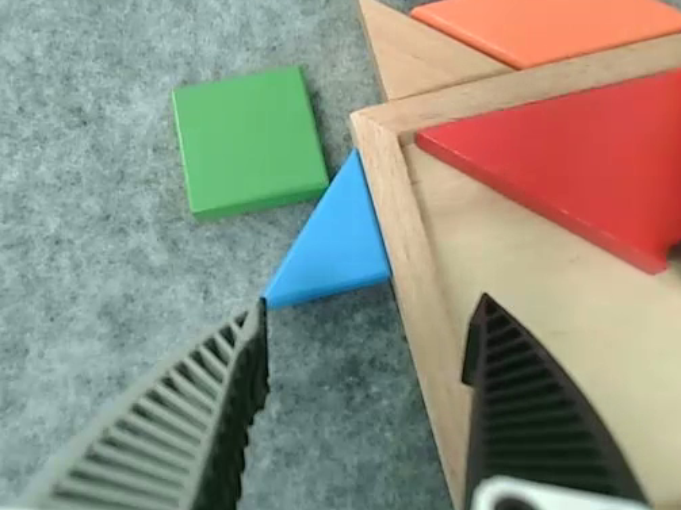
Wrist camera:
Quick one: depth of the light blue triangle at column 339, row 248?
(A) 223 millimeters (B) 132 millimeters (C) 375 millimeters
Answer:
B
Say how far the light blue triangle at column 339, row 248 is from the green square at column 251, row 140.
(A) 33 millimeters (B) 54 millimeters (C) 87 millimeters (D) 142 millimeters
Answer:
A
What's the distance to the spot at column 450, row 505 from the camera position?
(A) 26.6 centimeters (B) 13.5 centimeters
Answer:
B
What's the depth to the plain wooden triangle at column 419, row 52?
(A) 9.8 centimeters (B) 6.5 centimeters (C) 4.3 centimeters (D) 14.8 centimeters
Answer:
D
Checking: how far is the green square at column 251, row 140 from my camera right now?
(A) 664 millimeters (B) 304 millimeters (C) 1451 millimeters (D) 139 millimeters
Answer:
D
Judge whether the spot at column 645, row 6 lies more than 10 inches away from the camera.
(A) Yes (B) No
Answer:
B
